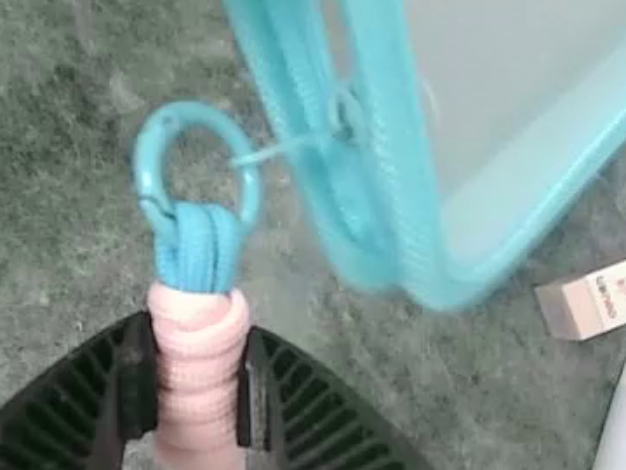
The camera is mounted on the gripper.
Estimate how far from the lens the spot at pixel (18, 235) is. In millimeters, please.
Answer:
194 mm
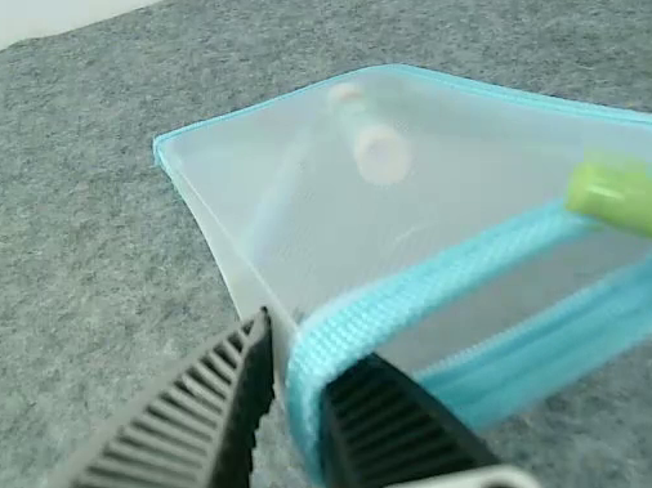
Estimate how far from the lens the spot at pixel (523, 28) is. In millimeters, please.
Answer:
316 mm
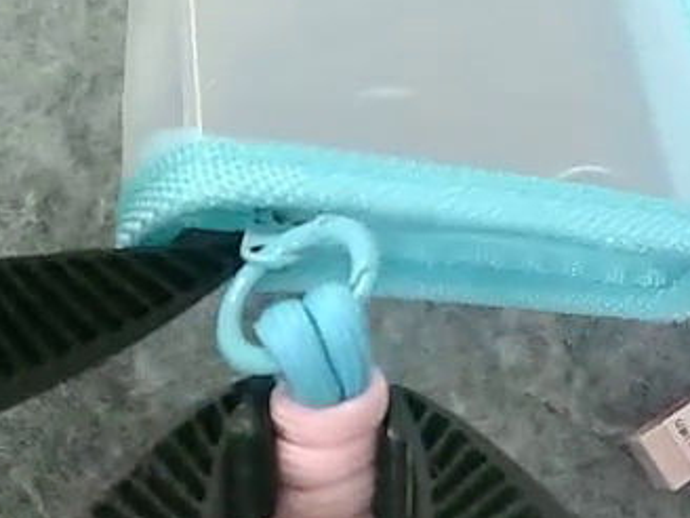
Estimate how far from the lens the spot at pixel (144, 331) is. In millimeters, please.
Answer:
131 mm
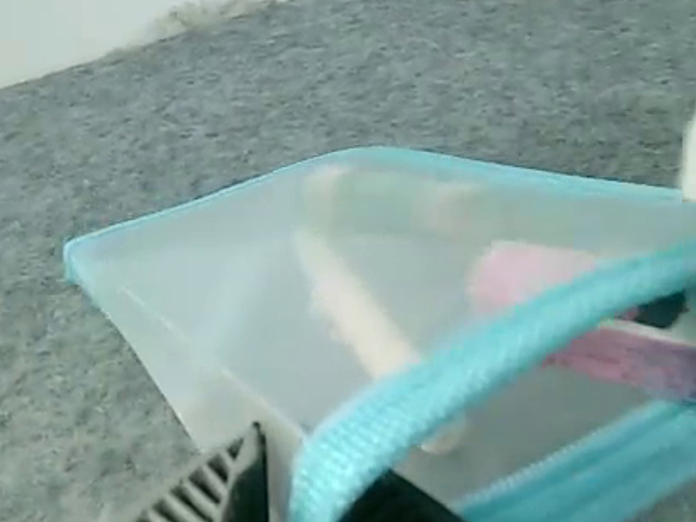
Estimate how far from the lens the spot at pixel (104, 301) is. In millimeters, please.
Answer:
278 mm
